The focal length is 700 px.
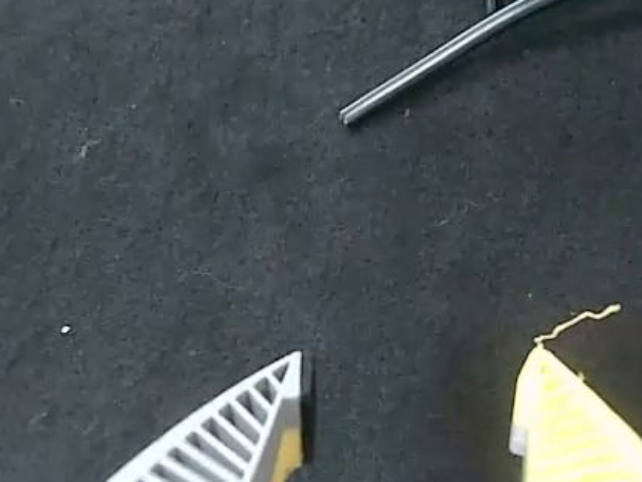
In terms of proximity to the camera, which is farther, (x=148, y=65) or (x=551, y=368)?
(x=148, y=65)

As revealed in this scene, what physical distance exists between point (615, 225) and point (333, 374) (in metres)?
0.070

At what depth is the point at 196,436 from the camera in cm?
10.5

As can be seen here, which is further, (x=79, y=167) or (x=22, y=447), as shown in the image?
(x=79, y=167)

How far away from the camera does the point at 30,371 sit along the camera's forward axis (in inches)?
6.98

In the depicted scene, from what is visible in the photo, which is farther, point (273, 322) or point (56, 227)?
point (56, 227)

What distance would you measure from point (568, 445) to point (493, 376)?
0.151 feet

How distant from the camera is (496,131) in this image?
0.164 metres

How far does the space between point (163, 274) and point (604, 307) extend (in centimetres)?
10.3

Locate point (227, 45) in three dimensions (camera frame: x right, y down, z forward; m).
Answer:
(-0.025, -0.052, 0.192)

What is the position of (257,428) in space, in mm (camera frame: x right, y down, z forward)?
(-10, 29, 107)

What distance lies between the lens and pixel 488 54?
0.561 feet

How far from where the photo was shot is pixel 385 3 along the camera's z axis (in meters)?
0.183

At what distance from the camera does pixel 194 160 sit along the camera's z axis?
184 millimetres

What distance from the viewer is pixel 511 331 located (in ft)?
0.491

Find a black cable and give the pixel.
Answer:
[545,2]

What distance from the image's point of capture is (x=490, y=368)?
0.487ft

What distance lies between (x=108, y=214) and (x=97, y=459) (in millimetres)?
62
